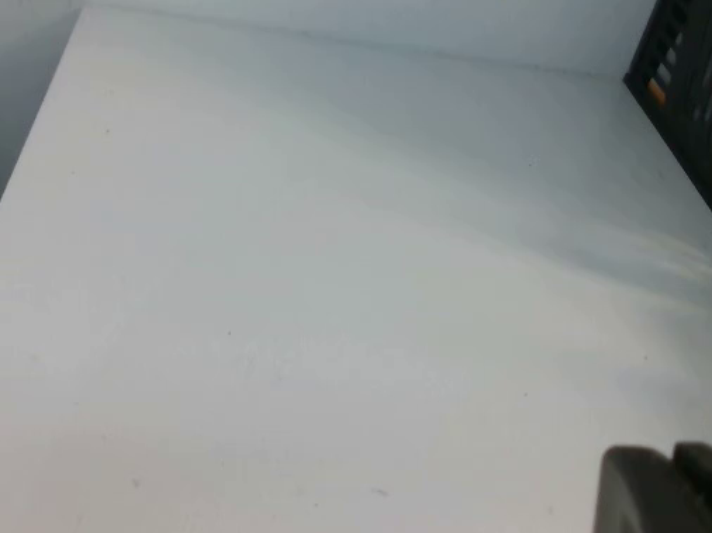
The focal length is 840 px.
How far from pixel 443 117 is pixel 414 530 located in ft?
0.99

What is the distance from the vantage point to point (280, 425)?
30.6 cm

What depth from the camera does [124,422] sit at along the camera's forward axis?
0.959 ft

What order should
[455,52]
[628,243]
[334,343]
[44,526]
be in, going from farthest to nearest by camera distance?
[455,52] > [628,243] > [334,343] > [44,526]

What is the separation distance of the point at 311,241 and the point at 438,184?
96mm

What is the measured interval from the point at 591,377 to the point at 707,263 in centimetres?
13.3

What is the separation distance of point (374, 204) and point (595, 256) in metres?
0.12

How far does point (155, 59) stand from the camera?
1.659ft

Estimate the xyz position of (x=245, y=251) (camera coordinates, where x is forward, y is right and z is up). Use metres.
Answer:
(0.381, -0.050, 0.007)

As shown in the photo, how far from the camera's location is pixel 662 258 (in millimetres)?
448

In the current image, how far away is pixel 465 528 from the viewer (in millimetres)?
288

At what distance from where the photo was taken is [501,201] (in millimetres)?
460

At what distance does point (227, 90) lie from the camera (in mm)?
494

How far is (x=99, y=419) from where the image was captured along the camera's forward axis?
291mm

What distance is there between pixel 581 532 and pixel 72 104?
0.33m

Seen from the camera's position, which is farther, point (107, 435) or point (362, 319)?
point (362, 319)

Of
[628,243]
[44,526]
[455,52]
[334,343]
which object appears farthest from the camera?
[455,52]

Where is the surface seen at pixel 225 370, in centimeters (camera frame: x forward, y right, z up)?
(32.2, -5.0, -4.0)

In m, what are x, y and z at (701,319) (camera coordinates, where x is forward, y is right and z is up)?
(0.412, 0.166, -0.026)

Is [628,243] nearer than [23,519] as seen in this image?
No

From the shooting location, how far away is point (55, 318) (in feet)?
1.06

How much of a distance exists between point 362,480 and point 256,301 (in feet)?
0.32
